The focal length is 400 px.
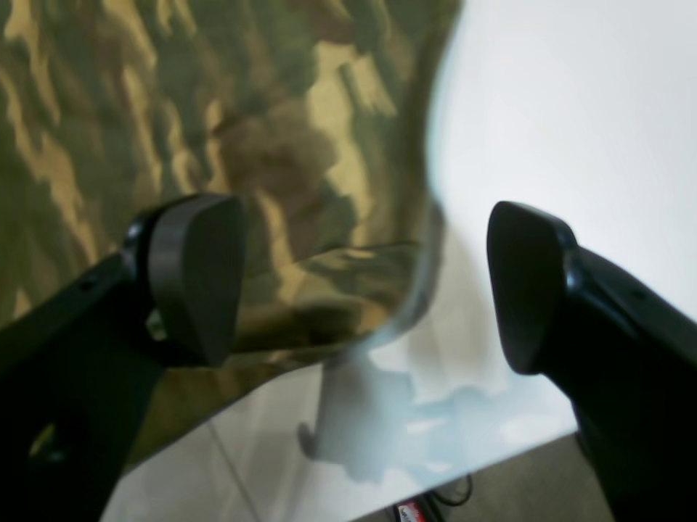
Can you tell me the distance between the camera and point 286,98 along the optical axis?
0.181m

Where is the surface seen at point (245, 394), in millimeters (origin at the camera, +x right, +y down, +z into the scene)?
(-50, 64, 193)

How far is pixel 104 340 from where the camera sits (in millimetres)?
66

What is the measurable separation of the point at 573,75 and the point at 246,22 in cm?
14.4

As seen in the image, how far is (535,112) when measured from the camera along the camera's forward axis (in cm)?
16.0

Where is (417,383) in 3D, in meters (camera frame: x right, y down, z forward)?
(0.031, 0.055, 0.176)

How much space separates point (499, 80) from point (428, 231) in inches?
2.70

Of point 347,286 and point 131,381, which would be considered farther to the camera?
point 347,286

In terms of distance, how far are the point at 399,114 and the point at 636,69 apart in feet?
0.307

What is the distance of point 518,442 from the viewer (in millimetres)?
167

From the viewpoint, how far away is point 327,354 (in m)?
0.183

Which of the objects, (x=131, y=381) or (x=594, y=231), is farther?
(x=594, y=231)

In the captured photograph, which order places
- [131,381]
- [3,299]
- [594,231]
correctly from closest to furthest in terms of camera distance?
1. [131,381]
2. [594,231]
3. [3,299]

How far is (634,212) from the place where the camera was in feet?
0.504

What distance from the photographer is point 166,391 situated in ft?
0.659

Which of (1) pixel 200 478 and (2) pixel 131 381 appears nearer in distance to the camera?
(2) pixel 131 381

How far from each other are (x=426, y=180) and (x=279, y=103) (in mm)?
75

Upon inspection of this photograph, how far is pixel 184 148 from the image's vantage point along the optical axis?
19.3 cm

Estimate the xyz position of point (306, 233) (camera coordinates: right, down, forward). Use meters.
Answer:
(-0.019, -0.012, 0.182)

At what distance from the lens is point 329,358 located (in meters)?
0.184

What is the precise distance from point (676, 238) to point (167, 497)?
0.867ft

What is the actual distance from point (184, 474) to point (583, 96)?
0.253 m

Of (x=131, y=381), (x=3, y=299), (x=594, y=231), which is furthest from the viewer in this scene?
(x=3, y=299)
